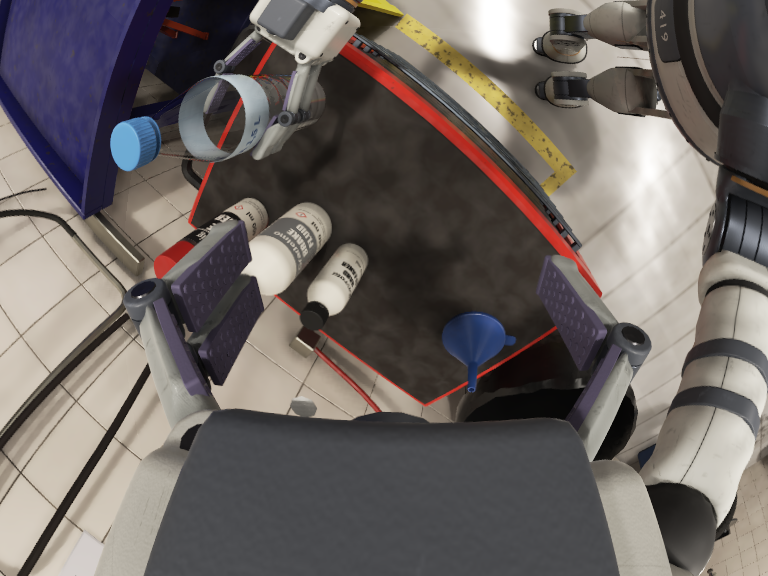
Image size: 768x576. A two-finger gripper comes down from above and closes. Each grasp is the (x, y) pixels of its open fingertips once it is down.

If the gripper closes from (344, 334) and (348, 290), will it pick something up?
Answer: No

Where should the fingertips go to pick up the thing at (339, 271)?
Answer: [[305, 291], [339, 314]]

